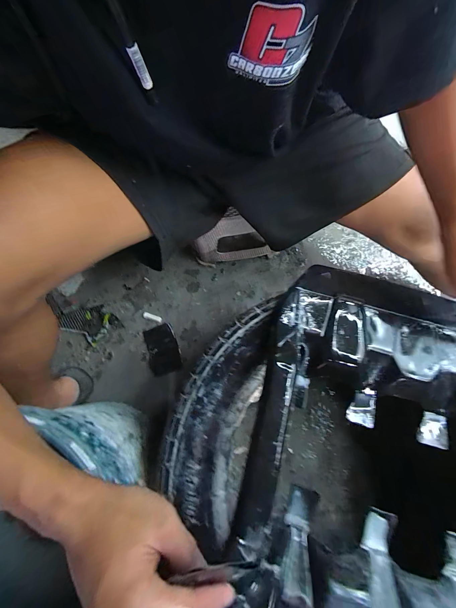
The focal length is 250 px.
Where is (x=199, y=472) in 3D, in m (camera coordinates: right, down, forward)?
(-0.039, 0.231, 0.339)

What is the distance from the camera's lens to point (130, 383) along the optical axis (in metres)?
0.566

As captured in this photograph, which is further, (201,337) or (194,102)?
(201,337)

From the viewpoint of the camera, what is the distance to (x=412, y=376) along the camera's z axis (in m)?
0.346

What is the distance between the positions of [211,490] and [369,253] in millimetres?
644

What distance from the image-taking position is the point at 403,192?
42.7cm

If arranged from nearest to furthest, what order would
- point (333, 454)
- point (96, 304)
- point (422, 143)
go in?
point (422, 143) → point (333, 454) → point (96, 304)

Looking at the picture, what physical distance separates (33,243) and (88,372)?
1.296 ft

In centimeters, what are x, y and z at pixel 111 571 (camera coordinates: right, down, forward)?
(-8.3, 19.2, 17.8)

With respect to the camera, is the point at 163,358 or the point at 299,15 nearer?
the point at 299,15

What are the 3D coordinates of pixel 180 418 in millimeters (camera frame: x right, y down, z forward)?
(-67, 162, 350)

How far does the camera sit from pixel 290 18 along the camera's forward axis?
16.8 centimetres

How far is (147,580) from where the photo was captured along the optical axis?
7.22 inches

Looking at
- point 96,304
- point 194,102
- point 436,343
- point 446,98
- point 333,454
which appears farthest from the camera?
point 96,304

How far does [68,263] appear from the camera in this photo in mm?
312

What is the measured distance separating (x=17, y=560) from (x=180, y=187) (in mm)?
621

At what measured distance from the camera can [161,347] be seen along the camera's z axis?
0.599 m

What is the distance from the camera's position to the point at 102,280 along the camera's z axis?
63.2 cm

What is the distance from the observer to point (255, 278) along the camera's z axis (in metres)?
0.649

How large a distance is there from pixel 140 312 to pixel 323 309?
0.434m

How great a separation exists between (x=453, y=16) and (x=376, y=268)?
52.5cm

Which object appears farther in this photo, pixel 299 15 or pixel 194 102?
pixel 194 102
